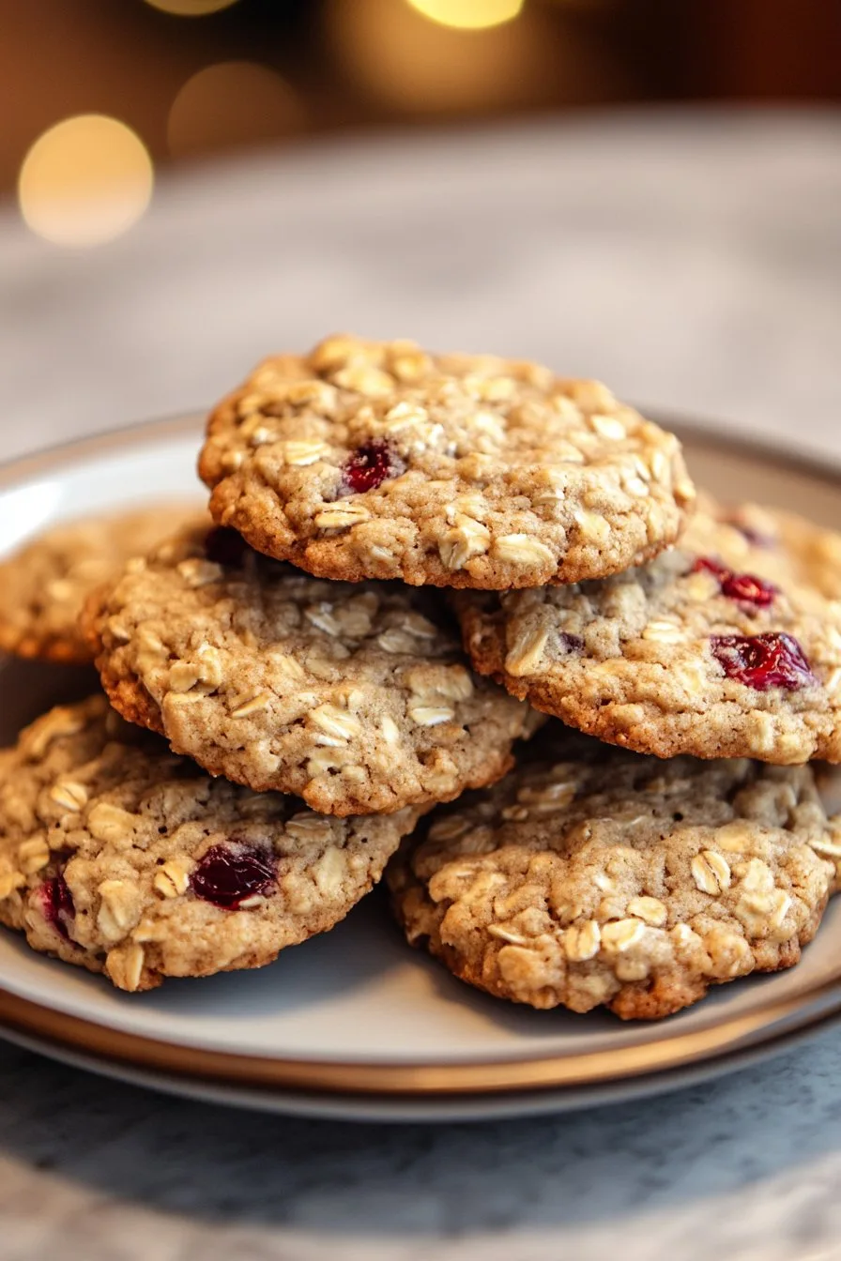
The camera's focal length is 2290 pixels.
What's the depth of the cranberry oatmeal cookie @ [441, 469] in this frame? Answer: 33cm
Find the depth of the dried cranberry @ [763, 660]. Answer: 34cm
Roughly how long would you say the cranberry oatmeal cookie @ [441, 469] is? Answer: 7cm
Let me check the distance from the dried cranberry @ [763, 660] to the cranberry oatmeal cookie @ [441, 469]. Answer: 5cm
